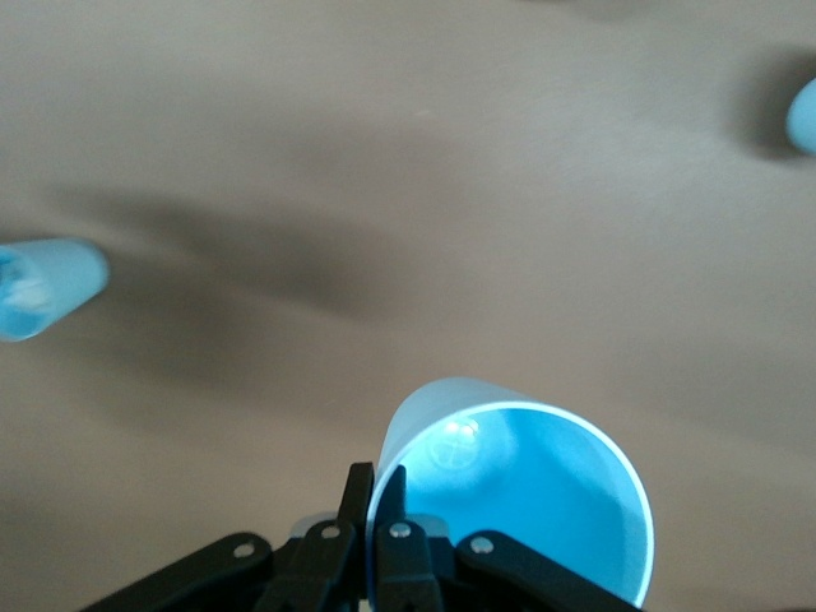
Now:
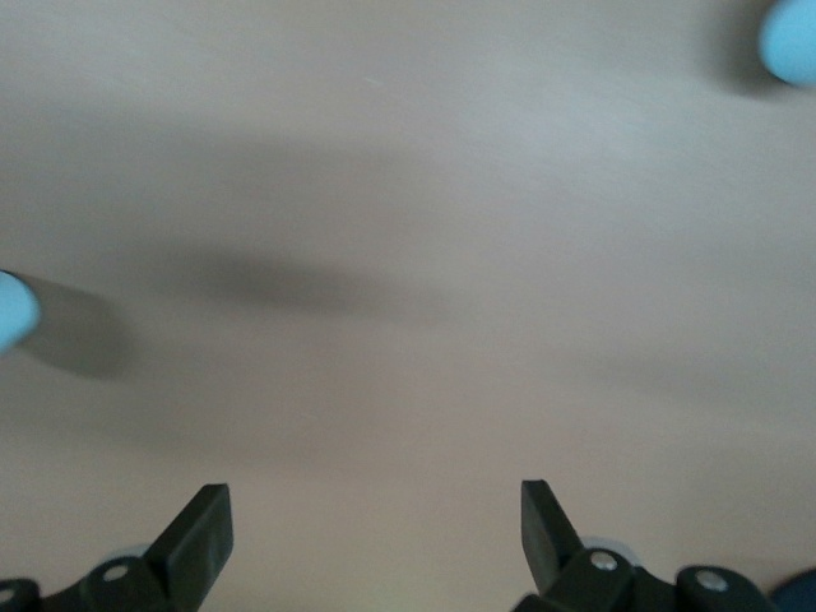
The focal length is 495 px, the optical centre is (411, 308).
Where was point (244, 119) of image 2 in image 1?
[309, 128]
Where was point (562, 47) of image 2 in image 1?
[602, 97]
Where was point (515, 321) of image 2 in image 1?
[528, 337]
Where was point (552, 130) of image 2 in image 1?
[584, 170]
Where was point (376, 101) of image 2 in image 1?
[428, 126]
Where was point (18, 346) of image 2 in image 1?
[86, 303]
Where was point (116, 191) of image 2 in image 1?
[189, 178]
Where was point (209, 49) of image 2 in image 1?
[287, 64]
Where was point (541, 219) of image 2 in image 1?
[563, 248]
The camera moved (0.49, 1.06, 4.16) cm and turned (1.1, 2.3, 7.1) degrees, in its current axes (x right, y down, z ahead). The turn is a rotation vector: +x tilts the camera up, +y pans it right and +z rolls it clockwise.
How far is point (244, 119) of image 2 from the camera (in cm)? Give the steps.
In image 1: (309, 128)
Lens distortion: small
Corrected for the turn = (309, 128) rotated by (-1.1, -2.3, -7.1) degrees = (268, 152)
Shift in y = 152 - 119 = 33 px
Pixels from centre = 152 - 308 = -156 px
Depth = (focal length · move down - pixels from centre · move ahead) / shift = (495 · 1.06 - (-156) · 4.16) / 33 = (524.7 - (-648.96)) / 33 = 1173.66 / 33 = 35.6 cm
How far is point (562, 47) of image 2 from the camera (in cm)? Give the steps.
In image 1: (602, 97)
Lens distortion: small
Corrected for the turn = (602, 97) rotated by (-1.1, -2.3, -7.1) degrees = (552, 91)
Shift in y = 91 - 47 = 44 px
Pixels from centre = 91 - 308 = -217 px
Depth = (focal length · move down - pixels from centre · move ahead) / shift = (495 · 1.06 - (-217) · 4.16) / 44 = (524.7 - (-902.72)) / 44 = 1427.42 / 44 = 32.4 cm
